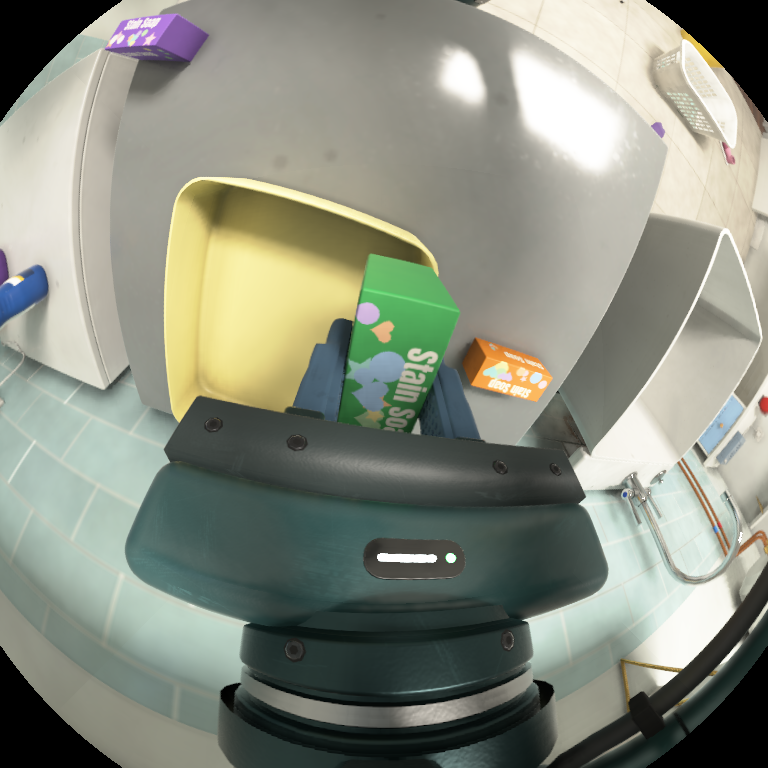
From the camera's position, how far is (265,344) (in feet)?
0.908

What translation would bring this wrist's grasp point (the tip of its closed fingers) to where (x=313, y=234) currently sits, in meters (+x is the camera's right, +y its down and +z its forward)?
(-0.060, -0.106, 0.061)

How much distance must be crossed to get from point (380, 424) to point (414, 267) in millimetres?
76

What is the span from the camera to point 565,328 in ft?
0.881

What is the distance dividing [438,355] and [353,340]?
31 mm

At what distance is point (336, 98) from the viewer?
0.456 ft

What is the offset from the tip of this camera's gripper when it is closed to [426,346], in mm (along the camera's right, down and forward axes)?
(16, 9, -52)

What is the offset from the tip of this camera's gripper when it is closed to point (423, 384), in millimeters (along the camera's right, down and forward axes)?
(16, 23, -41)

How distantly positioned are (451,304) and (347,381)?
0.160ft

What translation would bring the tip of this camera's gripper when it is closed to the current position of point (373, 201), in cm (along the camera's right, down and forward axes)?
(-0.8, -12.9, 4.8)

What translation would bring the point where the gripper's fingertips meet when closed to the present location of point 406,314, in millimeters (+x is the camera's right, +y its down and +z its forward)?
(8, -1, -59)

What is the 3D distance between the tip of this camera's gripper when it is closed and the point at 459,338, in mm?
152

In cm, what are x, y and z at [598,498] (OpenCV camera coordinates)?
(50.2, 26.8, 48.2)

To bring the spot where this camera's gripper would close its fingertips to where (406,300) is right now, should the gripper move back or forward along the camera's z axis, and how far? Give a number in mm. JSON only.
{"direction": "back", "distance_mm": 63}

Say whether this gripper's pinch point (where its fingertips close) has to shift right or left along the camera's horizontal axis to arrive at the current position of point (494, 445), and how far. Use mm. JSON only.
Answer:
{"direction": "right", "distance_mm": 31}

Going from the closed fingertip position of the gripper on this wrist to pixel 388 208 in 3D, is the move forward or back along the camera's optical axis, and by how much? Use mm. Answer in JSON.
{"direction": "forward", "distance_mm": 52}

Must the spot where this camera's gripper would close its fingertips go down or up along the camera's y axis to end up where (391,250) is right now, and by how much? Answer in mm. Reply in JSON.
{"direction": "up", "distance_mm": 93}

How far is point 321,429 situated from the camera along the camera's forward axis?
0.209 feet

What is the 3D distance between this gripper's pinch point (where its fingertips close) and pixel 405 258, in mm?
117

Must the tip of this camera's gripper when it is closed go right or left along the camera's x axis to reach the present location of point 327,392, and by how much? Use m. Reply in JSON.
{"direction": "left", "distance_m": 0.019}
